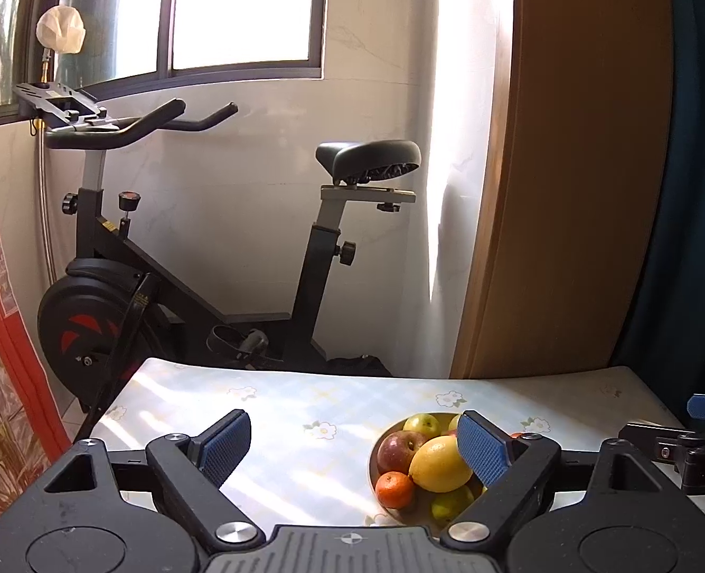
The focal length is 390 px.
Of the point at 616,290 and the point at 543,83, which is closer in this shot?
the point at 543,83

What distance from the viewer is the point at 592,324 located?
60.9cm

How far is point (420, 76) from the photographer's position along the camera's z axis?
3.238 feet

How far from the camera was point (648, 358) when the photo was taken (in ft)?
1.987

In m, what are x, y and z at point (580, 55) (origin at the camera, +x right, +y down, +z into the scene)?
(0.319, -0.338, 0.423)

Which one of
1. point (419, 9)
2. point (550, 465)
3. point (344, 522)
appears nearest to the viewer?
point (550, 465)

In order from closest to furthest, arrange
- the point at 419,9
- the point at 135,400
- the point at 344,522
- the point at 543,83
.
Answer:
the point at 344,522 → the point at 543,83 → the point at 135,400 → the point at 419,9

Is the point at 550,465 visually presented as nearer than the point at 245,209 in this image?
Yes

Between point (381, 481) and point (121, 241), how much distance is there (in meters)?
0.809

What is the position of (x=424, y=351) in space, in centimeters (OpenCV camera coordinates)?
(17.7, 16.0, 95.5)

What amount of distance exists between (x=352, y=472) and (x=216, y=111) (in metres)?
0.898

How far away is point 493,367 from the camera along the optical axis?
62.9 centimetres

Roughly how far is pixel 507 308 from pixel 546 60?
14.96 inches

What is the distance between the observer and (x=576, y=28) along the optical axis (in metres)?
0.406

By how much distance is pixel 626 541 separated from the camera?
0.045m

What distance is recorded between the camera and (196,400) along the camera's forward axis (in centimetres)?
52.9

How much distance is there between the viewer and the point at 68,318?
0.876m

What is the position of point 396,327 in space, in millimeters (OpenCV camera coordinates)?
(145, 133, 1298)

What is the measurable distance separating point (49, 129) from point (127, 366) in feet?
2.090

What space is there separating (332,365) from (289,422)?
795 mm

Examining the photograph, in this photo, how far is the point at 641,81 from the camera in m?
0.433

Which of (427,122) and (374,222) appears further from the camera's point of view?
(374,222)

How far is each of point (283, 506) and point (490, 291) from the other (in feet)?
1.366
